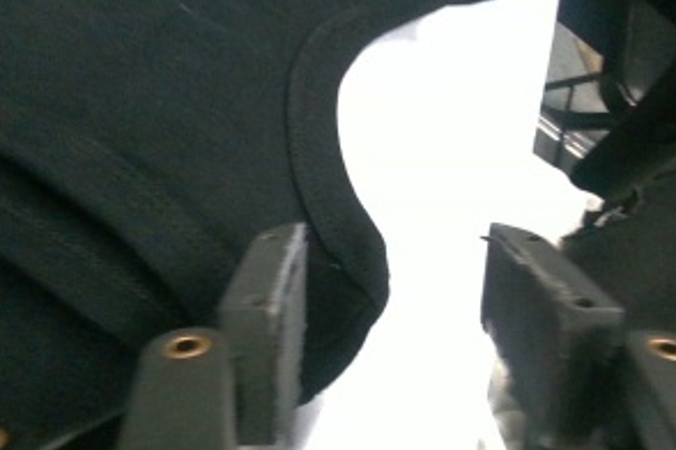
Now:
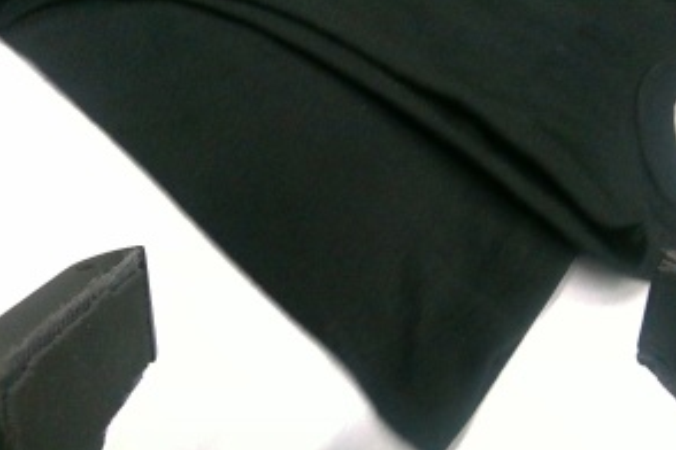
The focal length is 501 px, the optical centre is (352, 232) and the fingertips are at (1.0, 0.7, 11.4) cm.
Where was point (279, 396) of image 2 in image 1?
out of view
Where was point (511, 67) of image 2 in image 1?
[96, 50]
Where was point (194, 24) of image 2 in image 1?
out of view
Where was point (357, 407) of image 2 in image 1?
out of view
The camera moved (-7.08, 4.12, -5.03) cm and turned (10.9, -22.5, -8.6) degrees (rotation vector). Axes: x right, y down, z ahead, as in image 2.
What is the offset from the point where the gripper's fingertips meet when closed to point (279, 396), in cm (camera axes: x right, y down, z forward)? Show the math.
Same point in image 1: out of view, so can't triangulate
Depth ~ 12.9 cm
Right of the camera = (x - centre x) * depth / focal length = (279 - 352) * 12.9 / 501 = -1.9 cm
Down from the camera = (y - centre y) * depth / focal length = (396 - 232) * 12.9 / 501 = 4.2 cm
From the fingertips = (right, down, depth) - fingertips = (-1.9, 4.2, 12.9) - (1.0, 0.7, 11.4) = (-2.9, 3.5, 1.5) cm
Between the fingers? no
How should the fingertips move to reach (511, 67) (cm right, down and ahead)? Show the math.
Same point in image 1: (96, 50)
Lens distortion: small
Corrected for the turn = (96, 50) rotated by (-10.9, 22.5, 8.6) degrees = (337, 148)
Disparity in x = 337 - 511 = -174 px
Pixels from centre = 337 - 352 = -15 px
Depth = (focal length * move right - pixels from centre * move ahead) / disparity = (501 * (-7.08) - (-15) * (-5.03)) / (-174) = (-3547.08 - 75.45) / (-174) = -3622.53 / (-174) = 20.8 cm
Right of the camera = (x - centre x) * depth / focal length = (511 - 352) * 20.8 / 501 = 6.6 cm
Down from the camera = (y - centre y) * depth / focal length = (67 - 232) * 20.8 / 501 = -6.9 cm
From the fingertips = (right, down, depth) - fingertips = (6.6, -6.9, 20.8) - (1.0, 0.7, 11.4) = (5.6, -7.6, 9.4) cm
Between the fingers? no
